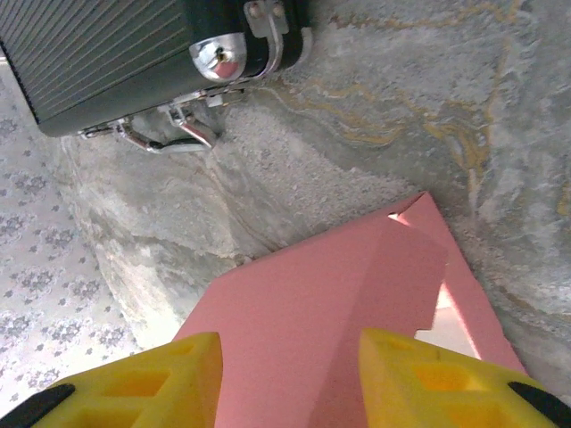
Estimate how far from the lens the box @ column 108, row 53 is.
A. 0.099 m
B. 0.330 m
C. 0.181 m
C

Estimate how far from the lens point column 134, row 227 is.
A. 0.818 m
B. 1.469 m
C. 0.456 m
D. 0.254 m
C

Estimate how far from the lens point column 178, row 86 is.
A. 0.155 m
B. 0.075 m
A

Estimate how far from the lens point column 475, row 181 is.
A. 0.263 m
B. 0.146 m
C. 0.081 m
B

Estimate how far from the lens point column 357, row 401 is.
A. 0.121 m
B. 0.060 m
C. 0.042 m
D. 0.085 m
D

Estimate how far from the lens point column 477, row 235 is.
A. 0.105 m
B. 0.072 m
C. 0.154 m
C

